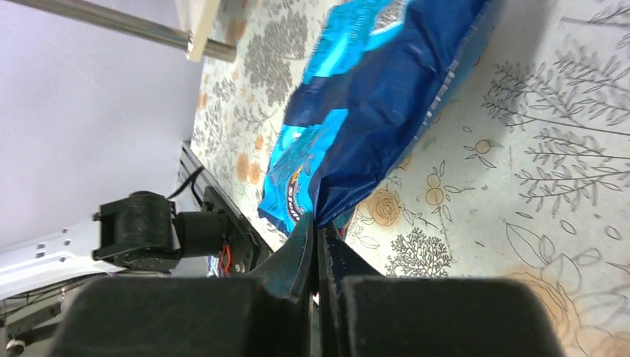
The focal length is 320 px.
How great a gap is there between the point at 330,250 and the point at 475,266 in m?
0.122

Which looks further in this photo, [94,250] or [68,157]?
[68,157]

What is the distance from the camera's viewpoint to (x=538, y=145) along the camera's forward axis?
6.24 inches

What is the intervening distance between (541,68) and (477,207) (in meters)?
0.078

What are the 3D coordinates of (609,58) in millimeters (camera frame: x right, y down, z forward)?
(127, -54, 138)

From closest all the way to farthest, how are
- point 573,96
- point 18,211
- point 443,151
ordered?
point 573,96, point 443,151, point 18,211

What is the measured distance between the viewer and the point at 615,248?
13.4cm

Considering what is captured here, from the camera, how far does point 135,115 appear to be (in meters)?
0.620

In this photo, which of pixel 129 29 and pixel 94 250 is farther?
pixel 129 29

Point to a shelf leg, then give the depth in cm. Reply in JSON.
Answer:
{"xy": [111, 22], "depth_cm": 38.4}

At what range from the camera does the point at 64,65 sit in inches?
20.95

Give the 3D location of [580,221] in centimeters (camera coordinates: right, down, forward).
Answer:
(11.9, 1.8, 14.4)

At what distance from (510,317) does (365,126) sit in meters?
0.096

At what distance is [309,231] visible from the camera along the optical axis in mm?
115

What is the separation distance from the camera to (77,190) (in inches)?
24.31

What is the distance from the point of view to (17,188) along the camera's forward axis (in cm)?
56.3

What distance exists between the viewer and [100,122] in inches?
23.36

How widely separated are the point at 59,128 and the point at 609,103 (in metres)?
0.725
